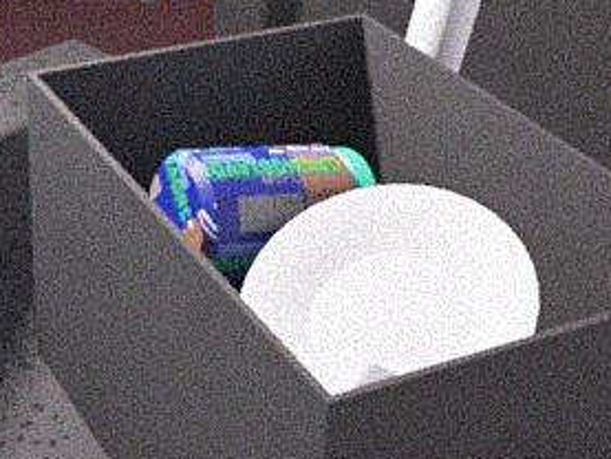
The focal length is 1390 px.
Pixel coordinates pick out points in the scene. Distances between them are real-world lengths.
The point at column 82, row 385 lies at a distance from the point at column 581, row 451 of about 347 mm.
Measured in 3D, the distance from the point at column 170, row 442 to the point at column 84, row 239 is 142 mm.
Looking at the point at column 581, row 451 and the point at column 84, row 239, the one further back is the point at column 84, row 239.
